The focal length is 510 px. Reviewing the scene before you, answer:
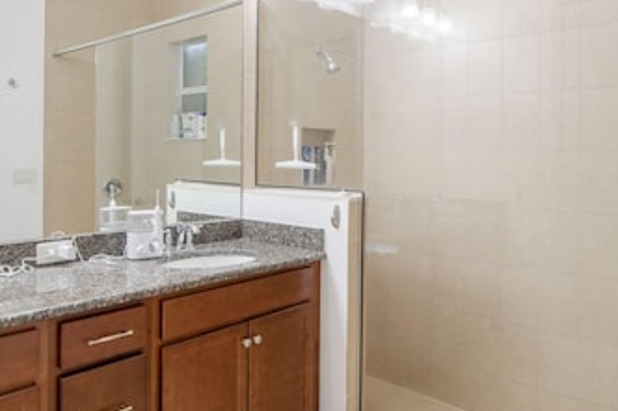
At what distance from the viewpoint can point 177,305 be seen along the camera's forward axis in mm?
1692

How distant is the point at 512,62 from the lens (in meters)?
2.07

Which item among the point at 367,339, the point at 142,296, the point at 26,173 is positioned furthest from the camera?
the point at 367,339

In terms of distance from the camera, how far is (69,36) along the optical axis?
192 centimetres

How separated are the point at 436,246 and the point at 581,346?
2.28 ft

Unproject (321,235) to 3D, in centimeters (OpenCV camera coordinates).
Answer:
(6, 12, 223)

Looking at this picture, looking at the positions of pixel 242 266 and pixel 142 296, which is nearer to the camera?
pixel 142 296

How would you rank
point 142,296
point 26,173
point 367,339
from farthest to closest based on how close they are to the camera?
point 367,339 → point 26,173 → point 142,296

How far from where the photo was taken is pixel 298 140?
2.51 m

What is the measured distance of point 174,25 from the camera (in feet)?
7.42

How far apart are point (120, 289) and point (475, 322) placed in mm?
1535

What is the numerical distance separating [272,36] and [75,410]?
1.76 metres

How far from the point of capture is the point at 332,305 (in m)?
2.20

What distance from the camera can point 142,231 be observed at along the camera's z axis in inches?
84.8

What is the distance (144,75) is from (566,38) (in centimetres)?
177

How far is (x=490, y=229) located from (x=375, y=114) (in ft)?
2.42

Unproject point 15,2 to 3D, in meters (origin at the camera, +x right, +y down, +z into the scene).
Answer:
(-1.01, -0.71, 1.78)

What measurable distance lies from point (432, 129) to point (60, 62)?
1527 millimetres

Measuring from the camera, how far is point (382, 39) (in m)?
2.35

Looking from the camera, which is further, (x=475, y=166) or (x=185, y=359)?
(x=475, y=166)

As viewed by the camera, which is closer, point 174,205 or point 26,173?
point 26,173

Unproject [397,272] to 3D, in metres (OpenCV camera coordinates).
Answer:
(0.41, 0.29, 2.32)

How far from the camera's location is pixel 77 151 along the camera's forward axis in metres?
1.99
